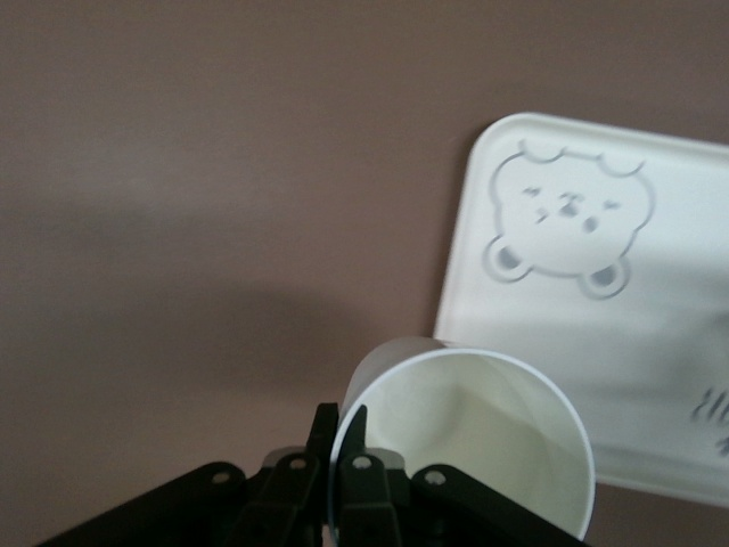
- measured depth of the tray at (672, 342): 11.2 inches
- more remote of point (120, 472) and the cup at (478, 445): point (120, 472)
- nearest to cam (point (379, 353)|point (623, 221)): point (379, 353)
